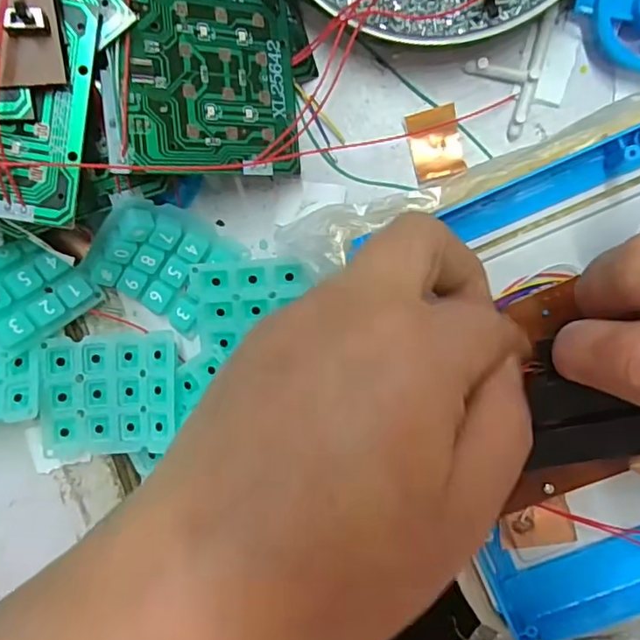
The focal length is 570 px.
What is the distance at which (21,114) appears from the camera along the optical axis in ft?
0.591

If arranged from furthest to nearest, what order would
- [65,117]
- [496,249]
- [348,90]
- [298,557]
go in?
[348,90] → [496,249] → [65,117] → [298,557]

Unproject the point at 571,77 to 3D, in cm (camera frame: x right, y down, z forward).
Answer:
(10.1, -9.8, 23.1)

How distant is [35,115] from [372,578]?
0.171 m

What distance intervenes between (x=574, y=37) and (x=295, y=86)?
0.369 feet

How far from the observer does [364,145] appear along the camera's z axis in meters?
0.240

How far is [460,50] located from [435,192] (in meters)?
0.065

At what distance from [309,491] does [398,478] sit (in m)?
0.018

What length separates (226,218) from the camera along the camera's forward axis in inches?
9.80

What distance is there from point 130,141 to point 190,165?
0.074 ft

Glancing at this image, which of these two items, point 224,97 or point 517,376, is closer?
point 517,376

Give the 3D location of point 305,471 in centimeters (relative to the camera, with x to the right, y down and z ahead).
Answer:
(-0.3, 3.1, 11.5)

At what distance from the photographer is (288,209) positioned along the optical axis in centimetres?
24.4

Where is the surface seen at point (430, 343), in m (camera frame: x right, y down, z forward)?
(0.025, 0.005, 0.128)

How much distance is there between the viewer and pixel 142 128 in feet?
0.655

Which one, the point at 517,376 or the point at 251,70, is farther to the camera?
the point at 251,70

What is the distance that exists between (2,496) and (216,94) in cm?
20.2

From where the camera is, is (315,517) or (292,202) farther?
(292,202)

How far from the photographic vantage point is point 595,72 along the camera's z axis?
23.0 cm

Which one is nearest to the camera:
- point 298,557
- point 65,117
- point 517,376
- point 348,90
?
point 298,557

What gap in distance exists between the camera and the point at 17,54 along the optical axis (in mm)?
174

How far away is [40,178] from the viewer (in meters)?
0.186

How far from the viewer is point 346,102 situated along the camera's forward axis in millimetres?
238
